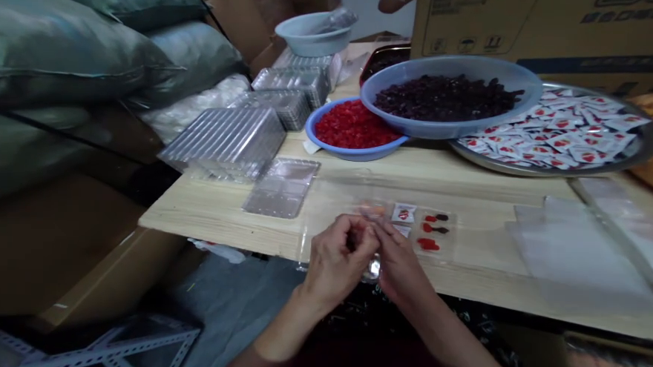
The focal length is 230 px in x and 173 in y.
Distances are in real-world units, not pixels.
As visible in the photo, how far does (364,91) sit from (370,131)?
0.373 ft

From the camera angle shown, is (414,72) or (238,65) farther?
(238,65)

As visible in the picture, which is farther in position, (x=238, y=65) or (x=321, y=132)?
(x=238, y=65)

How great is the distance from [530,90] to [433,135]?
0.176 meters

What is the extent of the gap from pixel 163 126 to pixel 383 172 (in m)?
0.785

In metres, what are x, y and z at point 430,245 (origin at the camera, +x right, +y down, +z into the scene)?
(0.177, 0.138, 0.405)

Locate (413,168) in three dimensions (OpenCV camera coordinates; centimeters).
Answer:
(20.4, -4.9, 54.1)

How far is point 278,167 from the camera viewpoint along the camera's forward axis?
0.588m

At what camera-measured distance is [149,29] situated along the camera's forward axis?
623mm

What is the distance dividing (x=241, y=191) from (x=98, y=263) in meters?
0.627

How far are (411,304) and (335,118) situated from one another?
48.0 centimetres

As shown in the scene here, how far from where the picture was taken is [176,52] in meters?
0.689

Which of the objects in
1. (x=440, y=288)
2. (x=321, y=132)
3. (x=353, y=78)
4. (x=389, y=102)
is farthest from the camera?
(x=353, y=78)

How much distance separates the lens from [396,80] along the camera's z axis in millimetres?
506

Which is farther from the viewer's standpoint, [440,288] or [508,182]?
[508,182]

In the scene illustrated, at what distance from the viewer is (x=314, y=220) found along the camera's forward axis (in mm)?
480

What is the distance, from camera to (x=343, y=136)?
530 millimetres

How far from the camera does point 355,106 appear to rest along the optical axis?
0.551 metres

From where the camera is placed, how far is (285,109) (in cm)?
60.7

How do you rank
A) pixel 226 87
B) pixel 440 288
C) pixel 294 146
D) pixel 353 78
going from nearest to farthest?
pixel 440 288 < pixel 294 146 < pixel 353 78 < pixel 226 87

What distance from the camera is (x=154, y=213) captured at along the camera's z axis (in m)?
0.557

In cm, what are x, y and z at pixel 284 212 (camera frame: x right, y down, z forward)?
(-8.9, 8.0, 50.7)

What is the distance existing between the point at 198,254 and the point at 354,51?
1441 millimetres
